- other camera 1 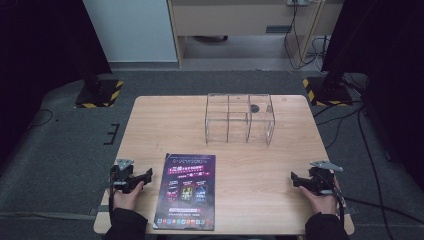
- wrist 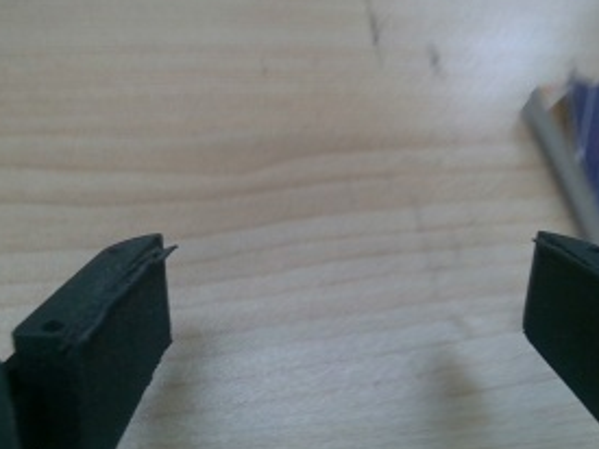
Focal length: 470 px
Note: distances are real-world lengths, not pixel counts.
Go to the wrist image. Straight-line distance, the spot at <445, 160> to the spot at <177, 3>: twelve centimetres.
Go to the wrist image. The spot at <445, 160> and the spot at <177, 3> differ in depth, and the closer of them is the spot at <445, 160>.
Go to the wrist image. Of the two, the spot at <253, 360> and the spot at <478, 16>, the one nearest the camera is the spot at <253, 360>.
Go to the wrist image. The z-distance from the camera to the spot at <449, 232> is thirteen centimetres.
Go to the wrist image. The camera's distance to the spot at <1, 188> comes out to thirteen centimetres.
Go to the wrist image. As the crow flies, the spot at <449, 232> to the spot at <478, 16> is ten centimetres.
